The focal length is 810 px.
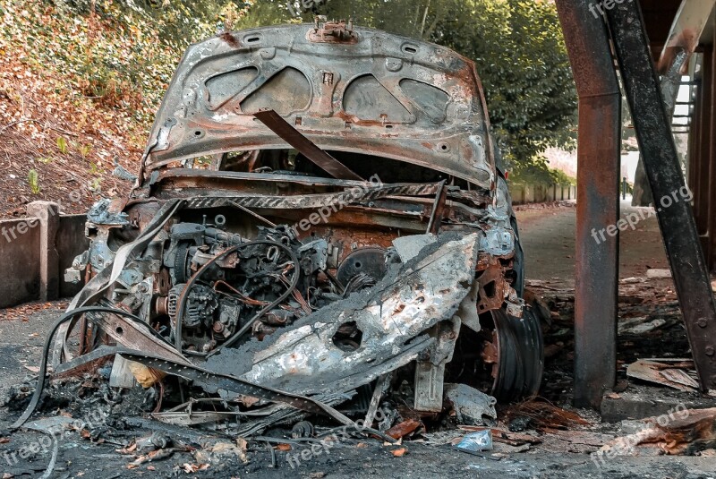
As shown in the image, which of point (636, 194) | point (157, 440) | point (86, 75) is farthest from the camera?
point (636, 194)

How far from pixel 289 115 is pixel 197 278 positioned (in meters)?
1.75

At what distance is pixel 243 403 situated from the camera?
3.58 metres

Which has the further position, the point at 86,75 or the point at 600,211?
the point at 86,75

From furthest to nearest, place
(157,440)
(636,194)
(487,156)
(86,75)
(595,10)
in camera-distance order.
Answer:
(636,194) > (86,75) > (487,156) > (595,10) > (157,440)

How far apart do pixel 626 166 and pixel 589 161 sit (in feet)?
125

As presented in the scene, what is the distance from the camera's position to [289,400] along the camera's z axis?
3.39 metres

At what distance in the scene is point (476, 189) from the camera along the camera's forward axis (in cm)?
520

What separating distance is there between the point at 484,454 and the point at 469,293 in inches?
28.9

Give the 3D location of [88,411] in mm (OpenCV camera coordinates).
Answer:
(-1249, 795, 3762)

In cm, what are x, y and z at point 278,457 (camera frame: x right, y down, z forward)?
(-32, 88, 328)

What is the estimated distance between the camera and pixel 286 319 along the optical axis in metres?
3.95

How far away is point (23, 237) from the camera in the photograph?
700 cm

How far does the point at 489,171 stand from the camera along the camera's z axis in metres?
4.93

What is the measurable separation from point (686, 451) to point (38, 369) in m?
3.65

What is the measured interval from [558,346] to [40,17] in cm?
1061

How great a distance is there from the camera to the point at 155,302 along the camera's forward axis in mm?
3906

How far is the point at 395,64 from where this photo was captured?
554cm

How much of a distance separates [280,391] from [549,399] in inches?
72.9

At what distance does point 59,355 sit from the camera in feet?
12.7

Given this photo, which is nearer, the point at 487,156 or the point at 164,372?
the point at 164,372

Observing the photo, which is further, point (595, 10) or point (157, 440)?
point (595, 10)

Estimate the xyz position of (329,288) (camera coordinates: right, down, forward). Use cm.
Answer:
(-15, 27, 443)
